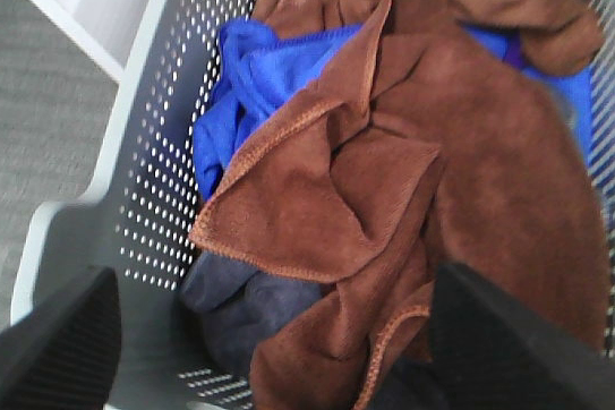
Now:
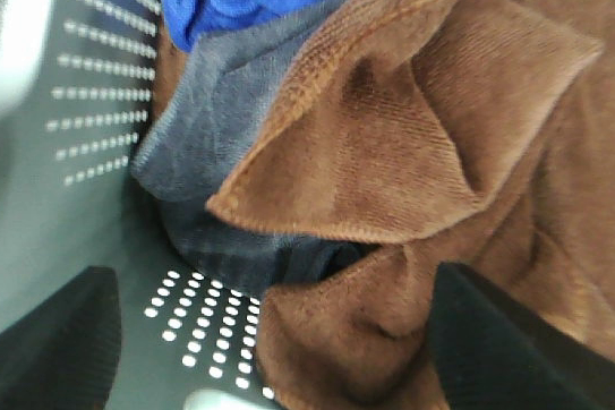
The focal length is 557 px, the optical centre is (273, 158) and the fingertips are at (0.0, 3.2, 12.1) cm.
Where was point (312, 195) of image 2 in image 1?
[259, 241]
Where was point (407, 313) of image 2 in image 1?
[345, 336]
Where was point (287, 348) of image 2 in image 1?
[269, 378]
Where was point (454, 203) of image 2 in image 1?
[358, 248]
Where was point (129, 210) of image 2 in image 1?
[179, 327]
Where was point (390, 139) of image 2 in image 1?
[313, 213]
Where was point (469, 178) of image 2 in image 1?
[366, 232]
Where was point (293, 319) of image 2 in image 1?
[271, 355]
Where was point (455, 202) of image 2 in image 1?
[359, 247]
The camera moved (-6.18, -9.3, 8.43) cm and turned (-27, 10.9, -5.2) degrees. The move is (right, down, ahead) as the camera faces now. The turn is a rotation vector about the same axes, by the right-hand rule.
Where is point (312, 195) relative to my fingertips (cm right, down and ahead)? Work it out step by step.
In image 1: (259, 241)
Lens distortion: small
With the camera's turn undone = (259, 241) rotated by (27, -10.9, 5.2) degrees = (151, -37)
Parallax in y = -37 − 195 = -232 px
Pixels from centre = -37 − 158 = -195 px
Depth = (focal length × move down − pixels from centre × move ahead) ÷ parallax = (557 × (-9.3) − (-195) × 8.43) ÷ (-232) = (-5180.1 − (-1643.85)) ÷ (-232) = -3536.25 ÷ (-232) = 15.2 cm
Right of the camera = (x − centre x) × depth ÷ focal length = (312 − 273) × 15.2 ÷ 557 = 1.1 cm
Down from the camera = (y − centre y) × depth ÷ focal length = (195 − 158) × 15.2 ÷ 557 = 1.0 cm
From the fingertips = (right, down, depth) − fingertips = (1.1, 1.0, 15.2) − (0.0, 3.2, 12.1) = (1.1, -2.2, 3.1) cm
Between the fingers? no
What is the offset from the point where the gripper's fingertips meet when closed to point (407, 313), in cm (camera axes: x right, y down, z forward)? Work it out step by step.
In image 1: (345, 336)
Lens distortion: small
With the camera's turn undone = (345, 336) rotated by (27, -10.9, 5.2) degrees = (232, 67)
Parallax in y = 67 − 313 = -246 px
Pixels from centre = 67 − 158 = -91 px
Depth = (focal length × move down − pixels from centre × move ahead) ÷ parallax = (557 × (-9.3) − (-91) × 8.43) ÷ (-246) = (-5180.1 − (-767.13)) ÷ (-246) = -4412.97 ÷ (-246) = 17.9 cm
Right of the camera = (x − centre x) × depth ÷ focal length = (407 − 273) × 17.9 ÷ 557 = 4.3 cm
Down from the camera = (y − centre y) × depth ÷ focal length = (313 − 158) × 17.9 ÷ 557 = 5.0 cm
From the fingertips = (right, down, depth) − fingertips = (4.3, 5.0, 17.9) − (0.0, 3.2, 12.1) = (4.3, 1.8, 5.8) cm
Between the fingers? no
